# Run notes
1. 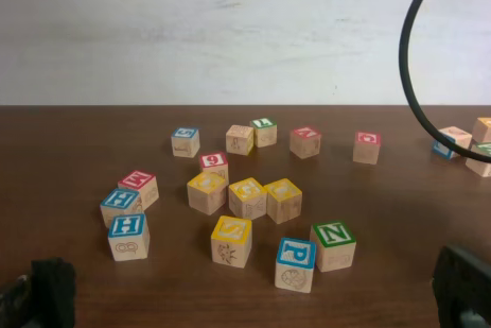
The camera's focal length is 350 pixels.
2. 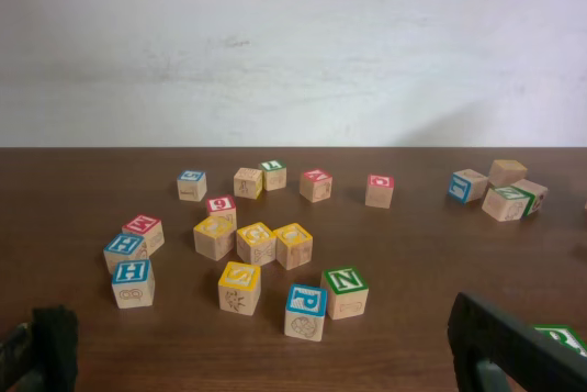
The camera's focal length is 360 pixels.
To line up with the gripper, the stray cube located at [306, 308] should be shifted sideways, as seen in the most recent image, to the left.
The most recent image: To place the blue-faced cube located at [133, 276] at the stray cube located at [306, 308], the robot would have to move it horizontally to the right in the image.
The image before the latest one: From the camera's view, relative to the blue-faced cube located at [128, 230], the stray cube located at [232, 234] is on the right.
